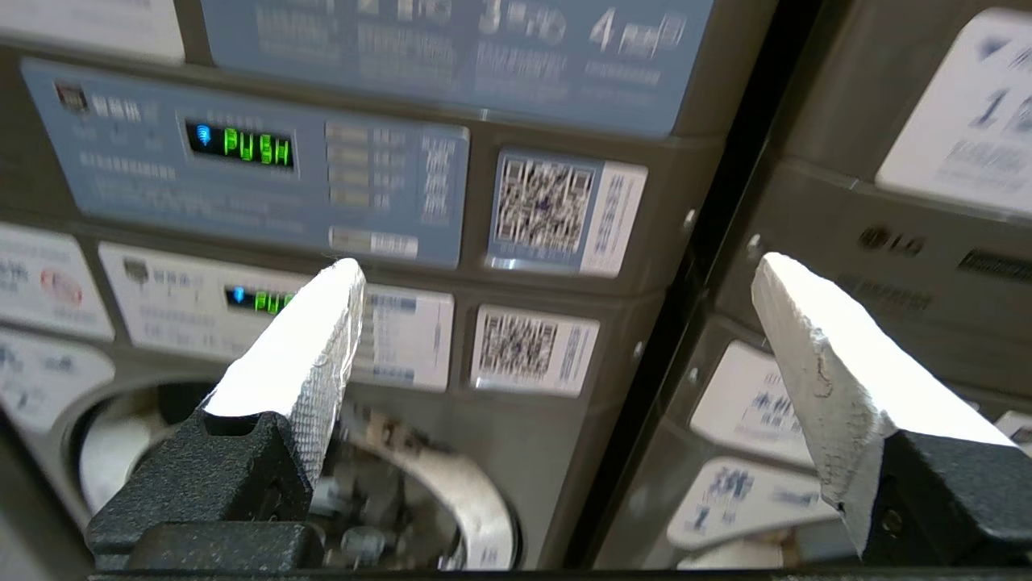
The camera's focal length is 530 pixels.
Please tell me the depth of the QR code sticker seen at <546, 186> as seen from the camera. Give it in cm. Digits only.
35

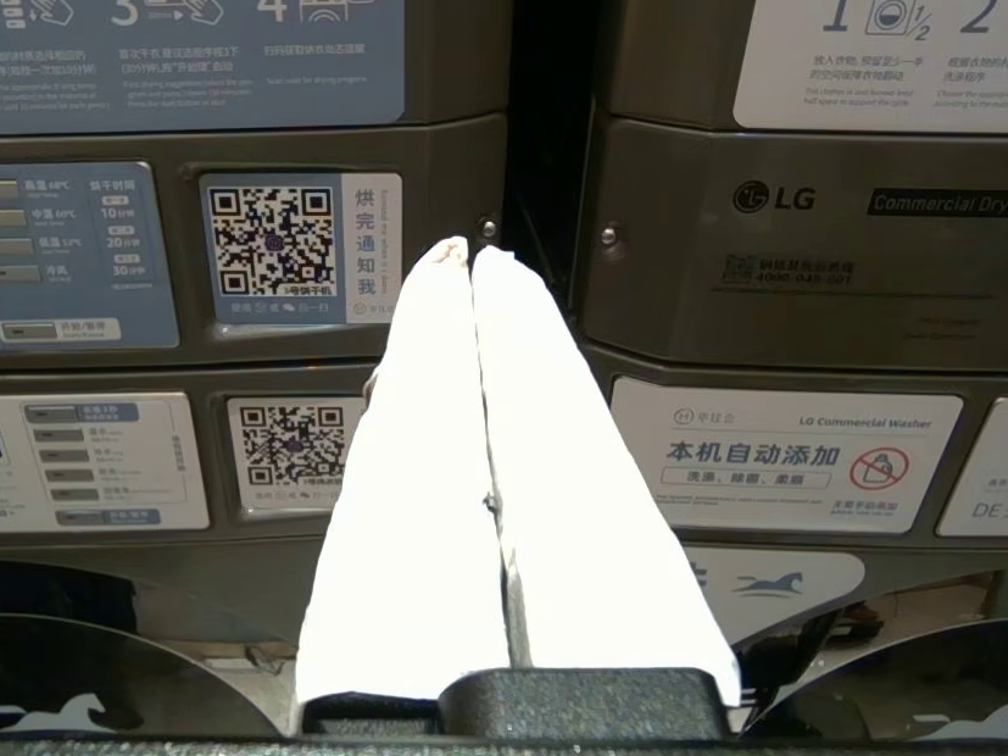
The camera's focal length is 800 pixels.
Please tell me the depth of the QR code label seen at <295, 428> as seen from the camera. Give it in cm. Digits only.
48

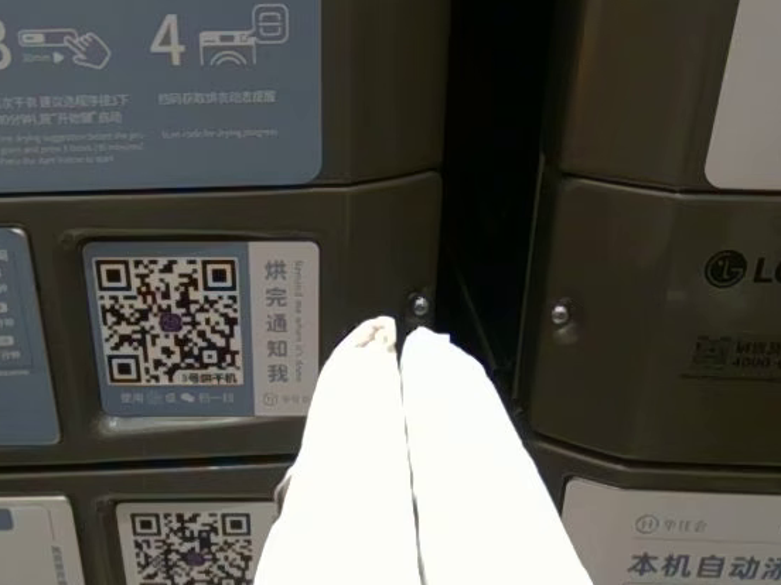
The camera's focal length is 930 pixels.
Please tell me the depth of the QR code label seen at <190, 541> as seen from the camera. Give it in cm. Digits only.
48

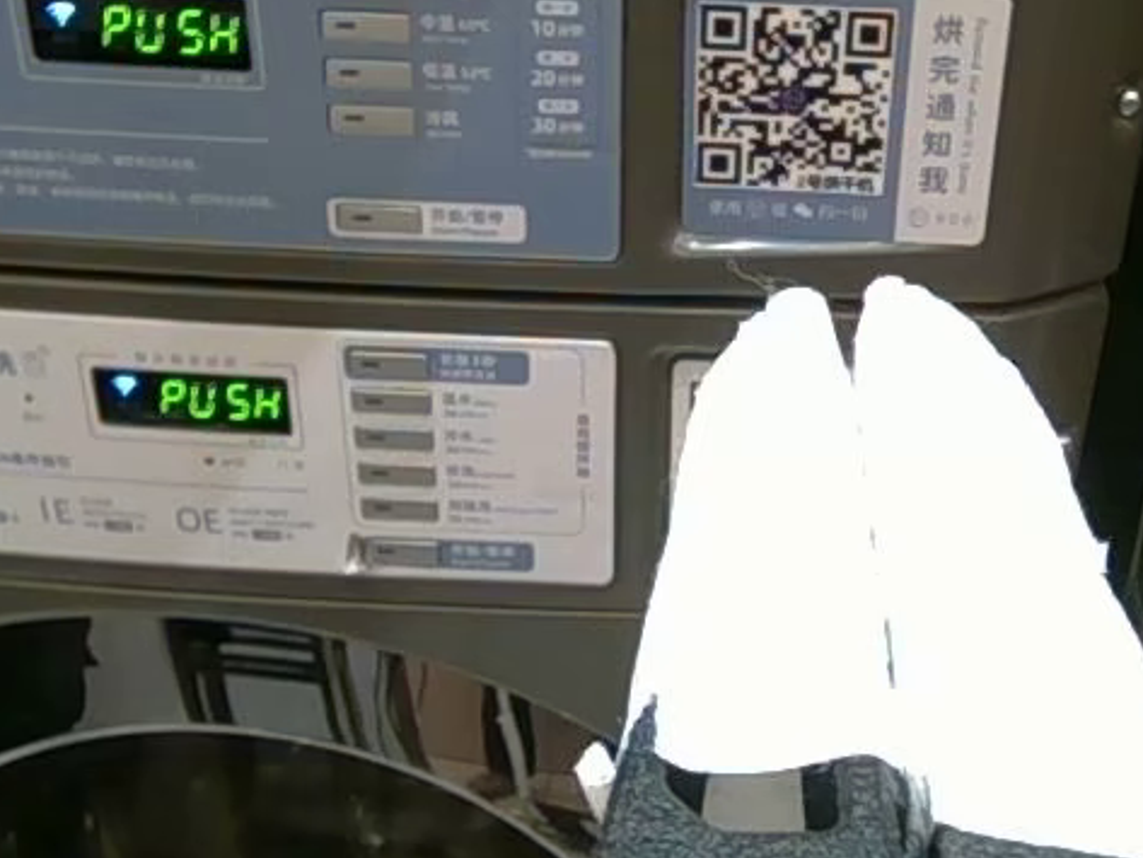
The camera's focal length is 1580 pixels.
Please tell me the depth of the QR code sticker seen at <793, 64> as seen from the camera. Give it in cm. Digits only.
49

